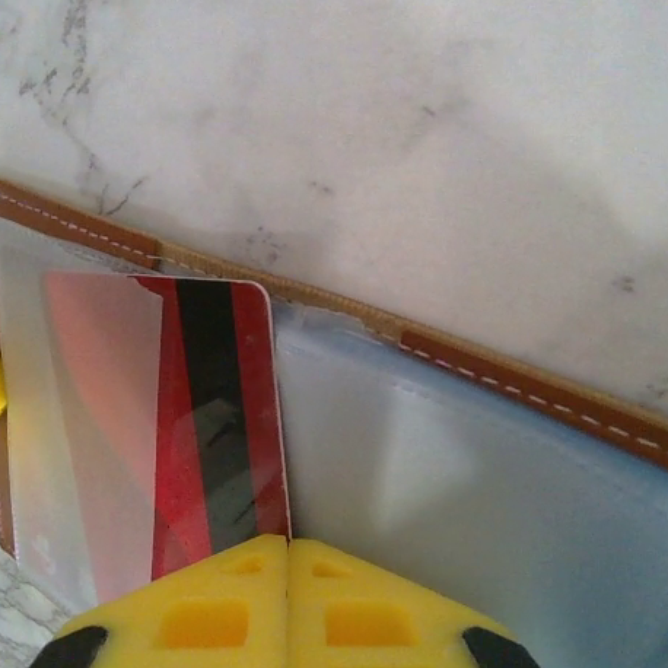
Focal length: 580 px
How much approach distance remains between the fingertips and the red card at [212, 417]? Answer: 0.4in.
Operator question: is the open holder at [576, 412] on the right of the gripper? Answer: Yes.
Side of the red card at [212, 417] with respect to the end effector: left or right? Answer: Left.
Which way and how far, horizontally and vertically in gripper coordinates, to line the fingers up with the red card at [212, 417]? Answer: 0.5in left, 0.9in up.
